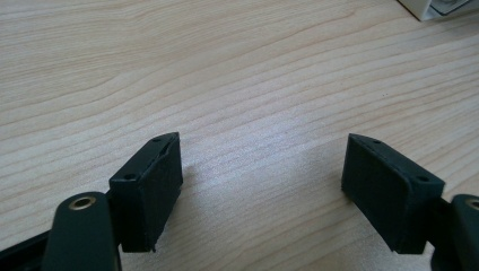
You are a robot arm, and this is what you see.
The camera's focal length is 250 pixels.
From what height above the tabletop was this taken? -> The camera is 10.3 centimetres above the tabletop.
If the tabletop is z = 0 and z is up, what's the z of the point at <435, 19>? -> Measured up from the tabletop, the point at <435, 19> is at 0.0 centimetres.
